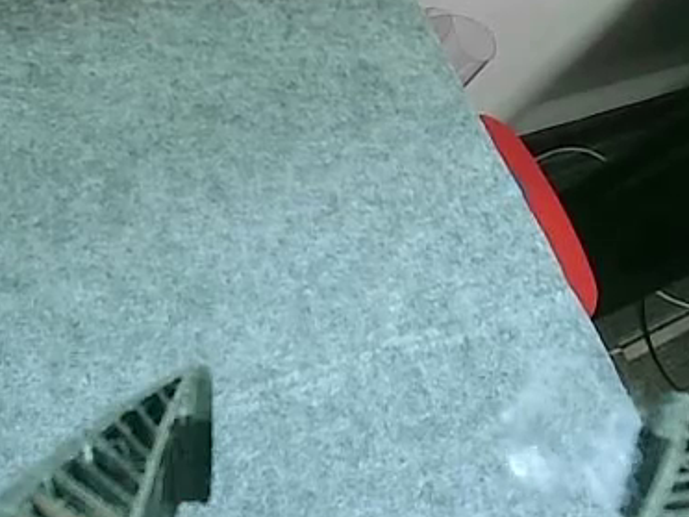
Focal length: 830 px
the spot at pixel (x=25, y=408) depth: 321 millimetres
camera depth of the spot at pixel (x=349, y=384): 379 millimetres
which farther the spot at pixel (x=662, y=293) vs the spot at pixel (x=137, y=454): The spot at pixel (x=662, y=293)
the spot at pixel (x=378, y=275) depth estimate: 405 millimetres
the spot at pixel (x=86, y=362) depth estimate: 336 millimetres
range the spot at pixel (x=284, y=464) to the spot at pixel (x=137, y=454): 257 millimetres
